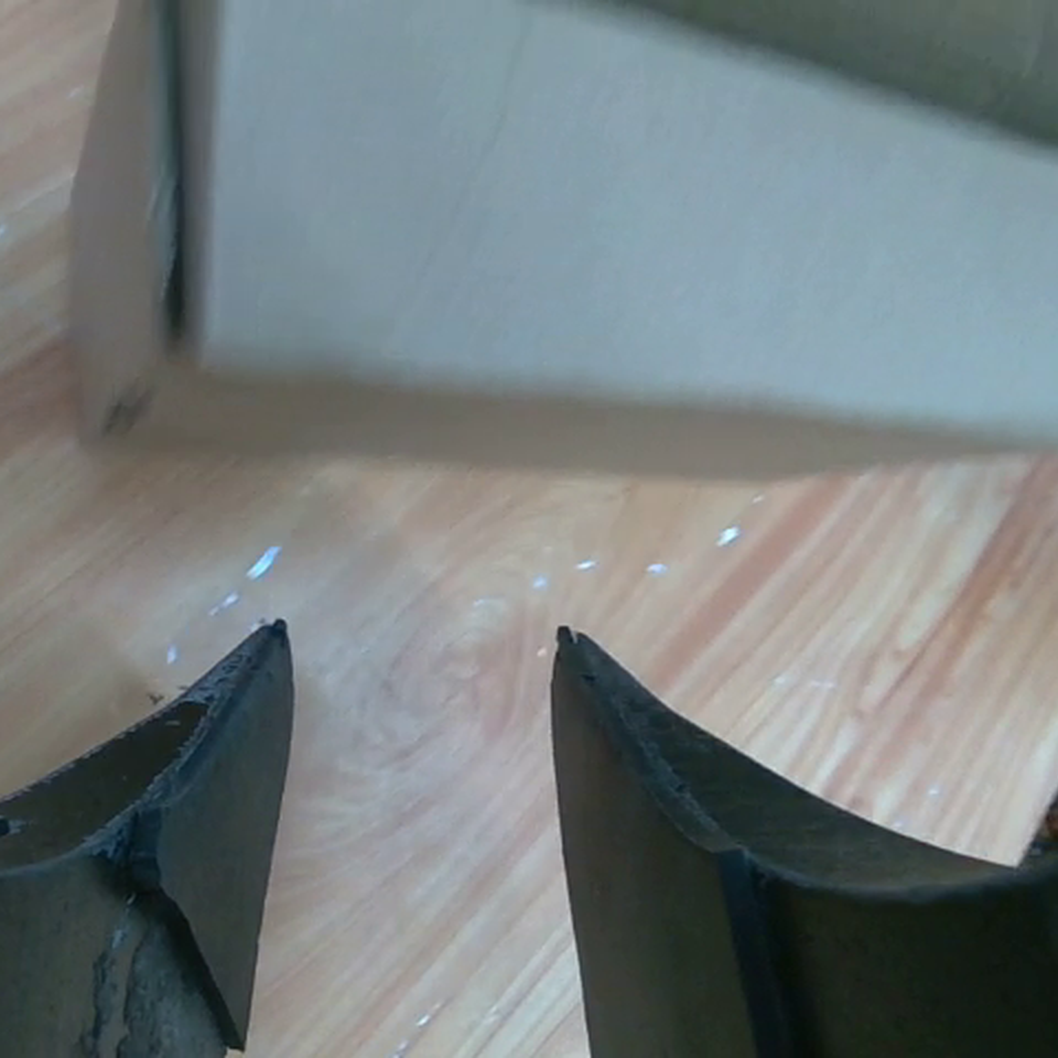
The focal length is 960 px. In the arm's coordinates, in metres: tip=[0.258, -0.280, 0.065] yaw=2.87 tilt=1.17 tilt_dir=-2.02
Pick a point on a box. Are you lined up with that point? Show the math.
Box: pixel (708, 236)
Spot straight below the gripper: (319, 679)
Offset right in the picture ≈ 0.018 m
Offset up in the picture ≈ 0.049 m
Picture right, in the arm's axes = (cos(yaw), sin(yaw)) = (cos(2.87), sin(2.87)) = (-0.963, 0.268)
Picture up, in the arm's axes = (-sin(yaw), cos(yaw)) = (-0.268, -0.963)
Move = offset right · picture right + offset up · picture up = 0.018 · (-0.963, 0.268) + 0.049 · (-0.268, -0.963) = (-0.030, -0.042) m
Goal = tip + move = (0.258, -0.280) + (-0.030, -0.042) = (0.228, -0.322) m
Length of the move = √((-0.030)² + (-0.042)²) = 0.052 m
Lined up (within 0.02 m)? 0.052 ≥ 0.02, so no
